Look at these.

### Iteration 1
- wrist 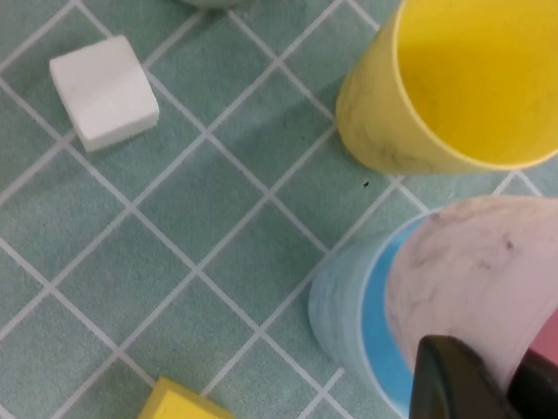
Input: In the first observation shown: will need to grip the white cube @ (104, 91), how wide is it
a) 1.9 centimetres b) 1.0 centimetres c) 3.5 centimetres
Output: c)

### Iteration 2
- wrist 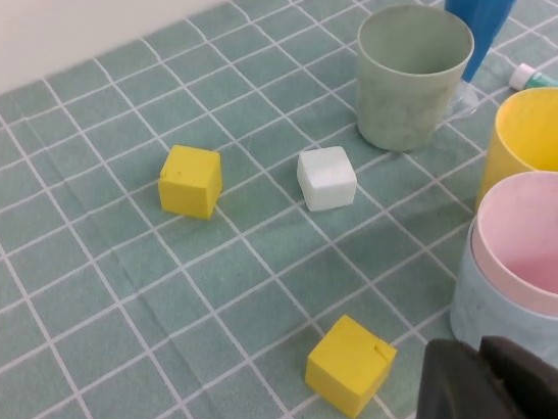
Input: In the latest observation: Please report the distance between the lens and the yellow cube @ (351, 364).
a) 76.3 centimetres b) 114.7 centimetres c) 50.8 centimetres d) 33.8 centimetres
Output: d)
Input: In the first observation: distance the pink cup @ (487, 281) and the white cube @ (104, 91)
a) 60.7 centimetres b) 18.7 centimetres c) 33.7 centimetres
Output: b)
